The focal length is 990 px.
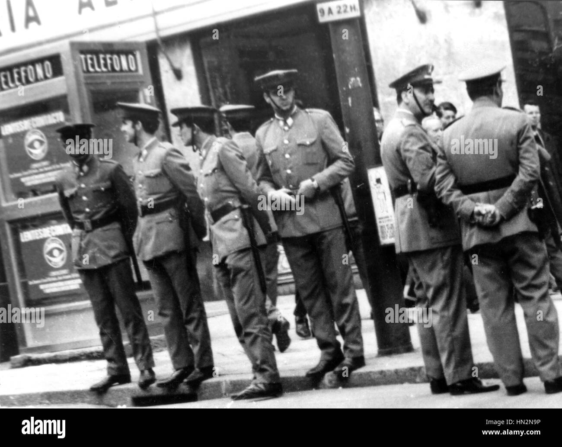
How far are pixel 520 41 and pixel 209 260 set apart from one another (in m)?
4.63

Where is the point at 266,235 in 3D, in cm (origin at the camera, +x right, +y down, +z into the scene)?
(-11, 9, 736)

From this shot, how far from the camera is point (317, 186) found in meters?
6.96

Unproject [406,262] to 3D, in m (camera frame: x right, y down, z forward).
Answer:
(1.07, 0.33, 8.43)

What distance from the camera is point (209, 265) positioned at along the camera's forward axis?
40.6 ft

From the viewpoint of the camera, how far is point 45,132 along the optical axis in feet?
31.5

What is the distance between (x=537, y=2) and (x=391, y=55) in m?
2.11

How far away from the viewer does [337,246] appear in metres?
7.05

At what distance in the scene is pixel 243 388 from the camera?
24.5 feet

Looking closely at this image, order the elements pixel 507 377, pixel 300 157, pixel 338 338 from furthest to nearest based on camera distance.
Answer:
1. pixel 338 338
2. pixel 300 157
3. pixel 507 377

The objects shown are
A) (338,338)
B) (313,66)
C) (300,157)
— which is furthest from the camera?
(313,66)

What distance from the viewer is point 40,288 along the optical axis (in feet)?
32.5

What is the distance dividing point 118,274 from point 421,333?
108 inches

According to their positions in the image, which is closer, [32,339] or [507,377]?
[507,377]

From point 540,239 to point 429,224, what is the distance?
0.72 m

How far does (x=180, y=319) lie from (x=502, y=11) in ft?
16.2

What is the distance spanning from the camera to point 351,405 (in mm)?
6441

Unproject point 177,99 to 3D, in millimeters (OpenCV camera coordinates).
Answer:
(-1303, -1555, 12500)

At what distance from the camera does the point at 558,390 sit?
5738mm

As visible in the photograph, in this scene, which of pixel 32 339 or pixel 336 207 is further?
pixel 32 339

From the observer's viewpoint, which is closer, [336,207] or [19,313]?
[336,207]

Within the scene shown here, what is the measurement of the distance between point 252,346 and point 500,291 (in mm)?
1953

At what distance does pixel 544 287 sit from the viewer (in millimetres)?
5797
